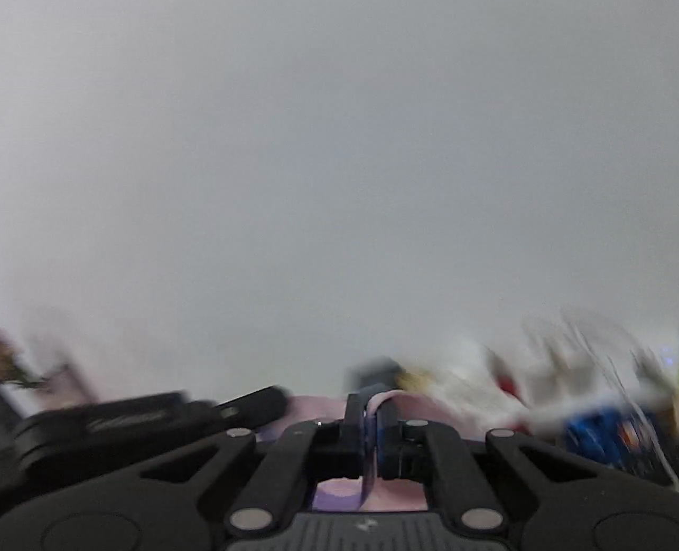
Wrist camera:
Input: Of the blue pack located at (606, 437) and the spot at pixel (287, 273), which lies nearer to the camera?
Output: The blue pack located at (606, 437).
